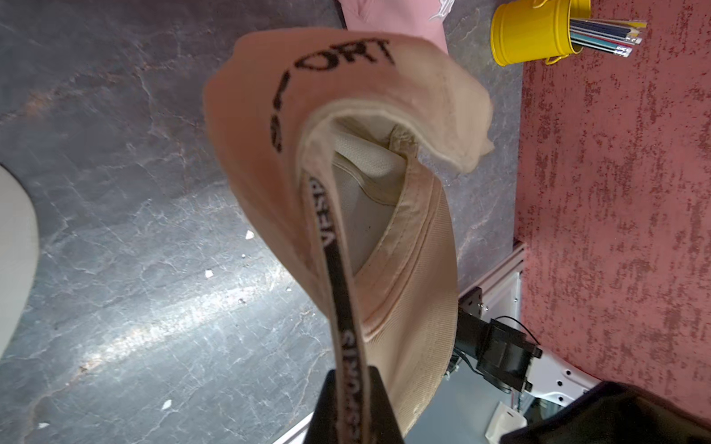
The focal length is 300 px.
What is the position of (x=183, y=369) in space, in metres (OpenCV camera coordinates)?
(-0.159, 0.127, 0.281)

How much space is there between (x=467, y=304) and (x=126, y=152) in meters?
0.579

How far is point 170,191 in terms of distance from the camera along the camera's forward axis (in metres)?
0.247

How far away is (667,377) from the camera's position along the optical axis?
61.4 cm

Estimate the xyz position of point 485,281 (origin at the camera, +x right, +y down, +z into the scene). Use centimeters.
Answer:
(27.8, 11.7, 65.2)

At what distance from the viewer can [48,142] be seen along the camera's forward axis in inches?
7.77

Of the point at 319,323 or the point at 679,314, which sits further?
the point at 679,314

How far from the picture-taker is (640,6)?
1.614ft

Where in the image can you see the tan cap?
(247, 131)

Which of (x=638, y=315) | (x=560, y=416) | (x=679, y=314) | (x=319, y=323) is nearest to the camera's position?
(x=560, y=416)

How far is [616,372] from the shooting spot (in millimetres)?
681

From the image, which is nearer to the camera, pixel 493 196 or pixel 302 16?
pixel 302 16

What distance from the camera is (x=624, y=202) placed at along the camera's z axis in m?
0.581

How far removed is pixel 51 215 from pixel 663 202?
82.9 cm

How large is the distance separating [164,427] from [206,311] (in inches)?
4.08

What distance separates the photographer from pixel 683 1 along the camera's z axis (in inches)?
17.97

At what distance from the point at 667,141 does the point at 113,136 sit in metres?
0.771

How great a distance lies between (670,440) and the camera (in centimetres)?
12.7
